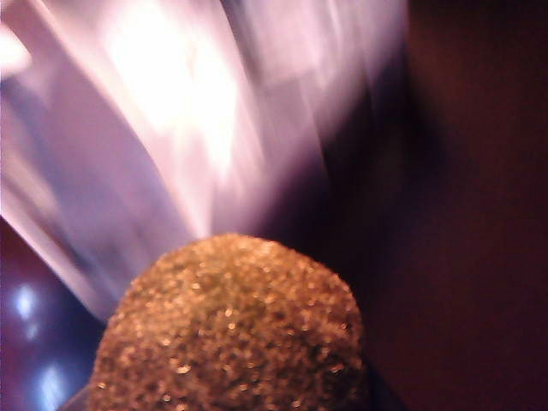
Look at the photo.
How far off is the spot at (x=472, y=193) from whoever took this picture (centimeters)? 20.5 cm
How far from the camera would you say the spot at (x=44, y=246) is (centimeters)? 18.4 cm
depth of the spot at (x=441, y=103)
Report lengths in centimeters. 22.9 cm
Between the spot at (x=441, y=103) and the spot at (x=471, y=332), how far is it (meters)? 0.128 m
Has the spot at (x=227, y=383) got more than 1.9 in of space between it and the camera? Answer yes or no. yes
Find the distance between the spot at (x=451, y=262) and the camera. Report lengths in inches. 7.7 in
